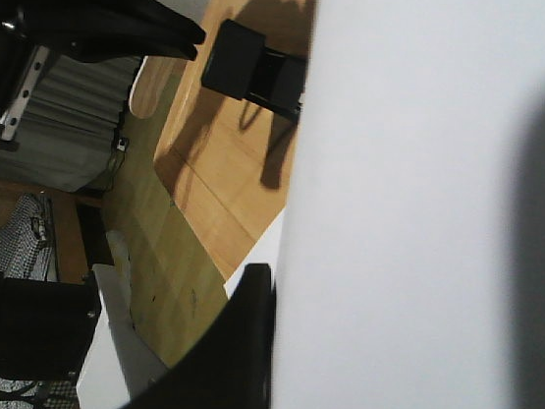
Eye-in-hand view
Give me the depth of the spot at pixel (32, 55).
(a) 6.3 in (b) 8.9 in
b
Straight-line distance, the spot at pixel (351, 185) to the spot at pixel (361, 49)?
0.7 in
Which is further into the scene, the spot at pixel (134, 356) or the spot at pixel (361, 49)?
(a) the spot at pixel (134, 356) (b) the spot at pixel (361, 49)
a
